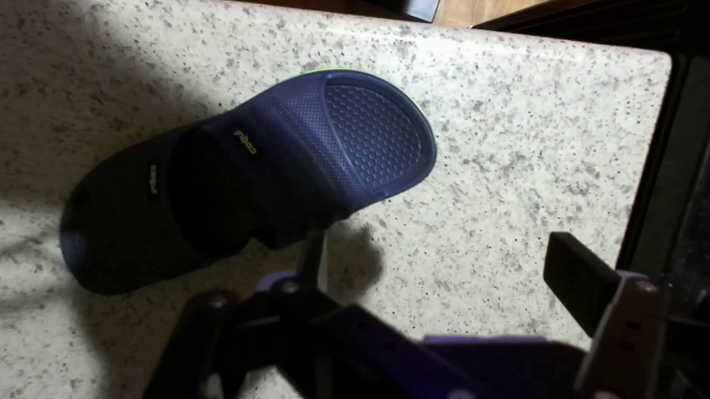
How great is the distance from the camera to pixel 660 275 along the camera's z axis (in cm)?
37.0

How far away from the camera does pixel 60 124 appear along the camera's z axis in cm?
33.3

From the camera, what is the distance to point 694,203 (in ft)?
1.13

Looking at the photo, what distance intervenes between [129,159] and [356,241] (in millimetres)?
201

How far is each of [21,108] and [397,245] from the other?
1.098 feet

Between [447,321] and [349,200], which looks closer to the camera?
[349,200]

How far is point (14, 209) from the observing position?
35.0cm

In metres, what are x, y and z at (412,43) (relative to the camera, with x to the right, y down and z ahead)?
(0.045, -0.129, 0.334)

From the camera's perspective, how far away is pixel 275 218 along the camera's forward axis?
0.953ft

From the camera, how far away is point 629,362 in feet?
0.26

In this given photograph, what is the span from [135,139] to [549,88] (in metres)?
0.36

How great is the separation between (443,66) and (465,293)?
22.0 cm

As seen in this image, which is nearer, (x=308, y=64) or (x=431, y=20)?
(x=308, y=64)

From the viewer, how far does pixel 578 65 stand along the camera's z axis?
348 mm

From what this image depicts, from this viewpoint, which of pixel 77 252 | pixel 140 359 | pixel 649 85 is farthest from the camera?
pixel 140 359

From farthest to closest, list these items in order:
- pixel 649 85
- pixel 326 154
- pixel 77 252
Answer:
pixel 649 85 > pixel 77 252 > pixel 326 154

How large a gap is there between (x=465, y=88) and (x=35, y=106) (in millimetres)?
352

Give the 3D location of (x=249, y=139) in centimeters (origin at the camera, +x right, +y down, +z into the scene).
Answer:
(-7.4, -4.2, 27.8)

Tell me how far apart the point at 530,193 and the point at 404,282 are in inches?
5.78

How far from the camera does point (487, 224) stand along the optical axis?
1.271 feet

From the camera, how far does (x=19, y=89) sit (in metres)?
0.32

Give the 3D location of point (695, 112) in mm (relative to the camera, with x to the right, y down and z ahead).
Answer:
(282, -73, 341)
